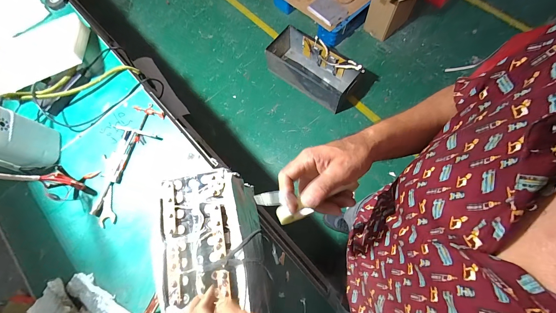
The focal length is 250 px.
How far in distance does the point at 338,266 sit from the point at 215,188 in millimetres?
756

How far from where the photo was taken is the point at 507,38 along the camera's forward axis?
1.764m

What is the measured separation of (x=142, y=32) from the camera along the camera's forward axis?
197.5cm

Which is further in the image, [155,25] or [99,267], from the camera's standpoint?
[155,25]

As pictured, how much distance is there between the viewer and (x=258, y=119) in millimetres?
1686

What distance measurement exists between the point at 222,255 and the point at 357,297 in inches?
9.81

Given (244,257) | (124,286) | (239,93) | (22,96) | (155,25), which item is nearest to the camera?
(244,257)

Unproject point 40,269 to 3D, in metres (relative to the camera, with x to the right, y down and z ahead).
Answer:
(-0.652, 0.309, 0.688)

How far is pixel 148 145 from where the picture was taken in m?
0.806

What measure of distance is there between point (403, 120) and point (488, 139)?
12.5 centimetres

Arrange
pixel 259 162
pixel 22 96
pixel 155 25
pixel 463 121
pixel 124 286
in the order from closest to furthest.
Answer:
pixel 463 121, pixel 124 286, pixel 22 96, pixel 259 162, pixel 155 25

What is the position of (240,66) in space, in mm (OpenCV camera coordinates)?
(-264, -639, 1787)

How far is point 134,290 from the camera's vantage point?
2.243 ft

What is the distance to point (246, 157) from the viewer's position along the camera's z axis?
1.572 m

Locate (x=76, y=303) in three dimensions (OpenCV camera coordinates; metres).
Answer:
(-0.529, 0.386, 0.656)

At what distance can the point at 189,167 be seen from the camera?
2.536 ft

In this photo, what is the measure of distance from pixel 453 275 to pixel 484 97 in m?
0.194

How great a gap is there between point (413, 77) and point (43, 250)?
6.605 feet

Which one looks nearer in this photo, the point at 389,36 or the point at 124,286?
the point at 124,286

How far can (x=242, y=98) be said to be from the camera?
1.724 metres

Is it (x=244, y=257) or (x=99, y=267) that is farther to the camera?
(x=99, y=267)

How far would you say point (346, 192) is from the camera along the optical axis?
0.338 metres

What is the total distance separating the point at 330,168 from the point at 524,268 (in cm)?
18.4
